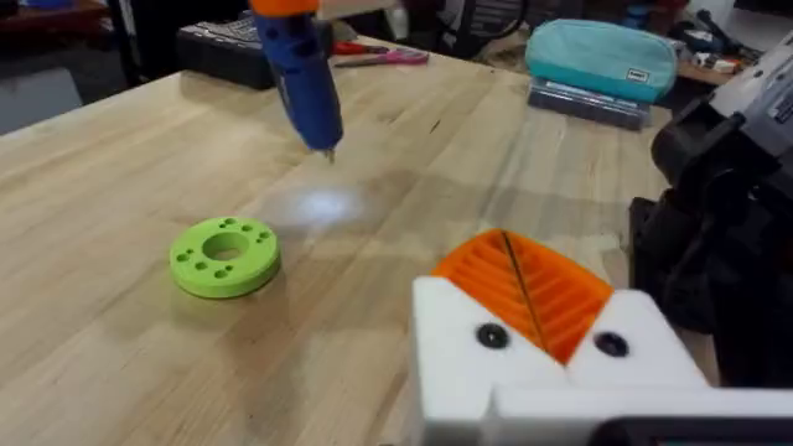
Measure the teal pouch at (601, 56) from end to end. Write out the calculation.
Real span ~ 23.4 cm
Opposite edges: (529, 39), (676, 75)
Span in the image = sqrt((676 - 529)**2 + (75 - 39)**2) = 151 px
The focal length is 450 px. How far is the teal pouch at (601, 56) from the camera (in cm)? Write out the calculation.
Distance = focal length * real span / span in the image = 450 * 23.4 / 151 = 69.7 cm
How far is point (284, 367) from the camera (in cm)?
32.3
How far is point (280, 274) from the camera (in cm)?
39.5
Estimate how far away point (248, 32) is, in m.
0.728
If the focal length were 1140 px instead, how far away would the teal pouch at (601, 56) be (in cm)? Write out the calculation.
Distance = focal length * real span / span in the image = 1140 * 23.4 / 151 = 176.7 cm
